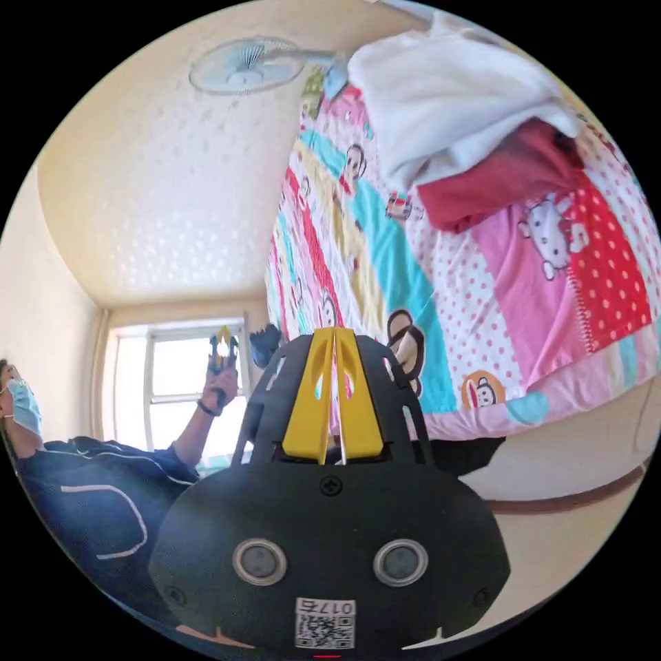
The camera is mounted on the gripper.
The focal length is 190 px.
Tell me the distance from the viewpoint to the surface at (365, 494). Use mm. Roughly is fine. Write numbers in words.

Forty-two millimetres

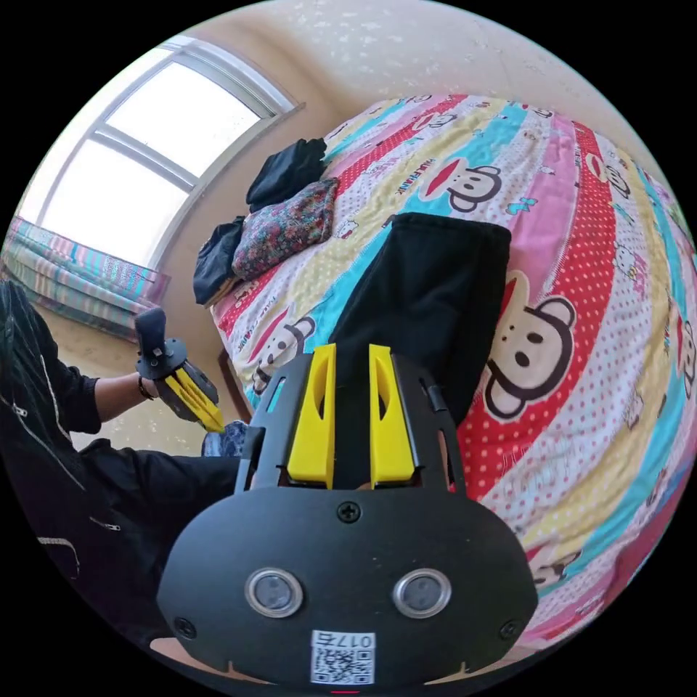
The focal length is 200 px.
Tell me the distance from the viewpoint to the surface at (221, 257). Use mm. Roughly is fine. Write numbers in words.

Four hundred eighty-eight millimetres

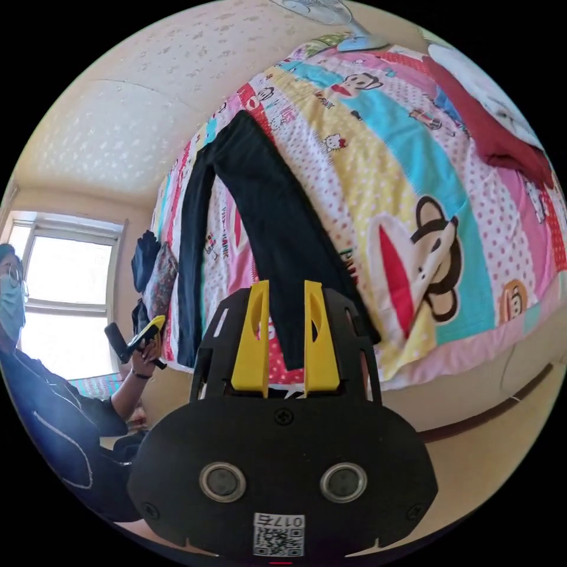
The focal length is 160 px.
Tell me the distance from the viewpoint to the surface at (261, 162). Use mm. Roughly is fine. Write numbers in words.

Two hundred ninety-eight millimetres

